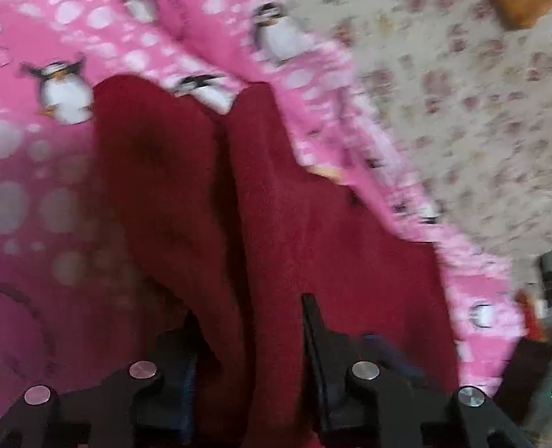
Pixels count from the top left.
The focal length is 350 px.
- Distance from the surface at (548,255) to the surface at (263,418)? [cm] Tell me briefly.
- I'd say 115.1cm.
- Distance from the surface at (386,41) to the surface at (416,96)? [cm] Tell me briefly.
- I'd say 7.8cm.
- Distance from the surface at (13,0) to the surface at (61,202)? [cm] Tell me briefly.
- I'd say 15.3cm.
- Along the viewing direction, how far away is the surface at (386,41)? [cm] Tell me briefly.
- The camera is 31.7cm from the surface at (386,41).
